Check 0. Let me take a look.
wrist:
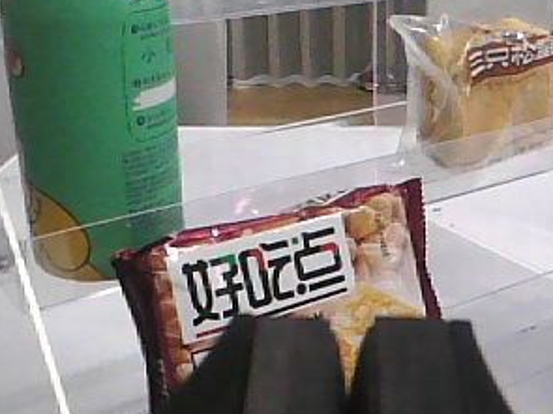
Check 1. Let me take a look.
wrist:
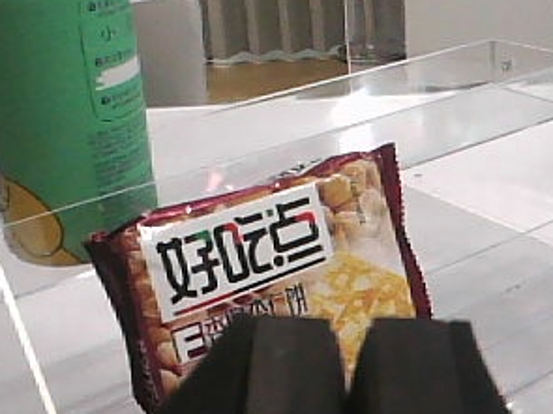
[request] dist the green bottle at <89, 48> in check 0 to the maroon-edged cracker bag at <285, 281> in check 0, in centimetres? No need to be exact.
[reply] roughly 12 centimetres
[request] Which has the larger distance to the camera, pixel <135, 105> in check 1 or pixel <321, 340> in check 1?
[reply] pixel <135, 105> in check 1
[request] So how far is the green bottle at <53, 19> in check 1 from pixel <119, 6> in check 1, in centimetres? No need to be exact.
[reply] roughly 3 centimetres
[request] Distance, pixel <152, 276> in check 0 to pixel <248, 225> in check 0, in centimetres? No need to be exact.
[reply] roughly 4 centimetres
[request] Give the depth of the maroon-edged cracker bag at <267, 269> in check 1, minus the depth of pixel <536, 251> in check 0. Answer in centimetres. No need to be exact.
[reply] -27 centimetres
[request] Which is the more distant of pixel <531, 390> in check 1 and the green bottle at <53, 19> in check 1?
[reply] pixel <531, 390> in check 1
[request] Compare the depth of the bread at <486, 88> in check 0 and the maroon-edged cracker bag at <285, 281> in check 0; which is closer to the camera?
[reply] the maroon-edged cracker bag
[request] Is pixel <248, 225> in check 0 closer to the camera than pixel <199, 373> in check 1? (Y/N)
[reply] N
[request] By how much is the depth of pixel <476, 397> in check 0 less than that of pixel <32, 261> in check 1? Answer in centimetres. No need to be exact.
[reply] 29 centimetres
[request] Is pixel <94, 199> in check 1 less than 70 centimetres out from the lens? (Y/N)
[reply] Y
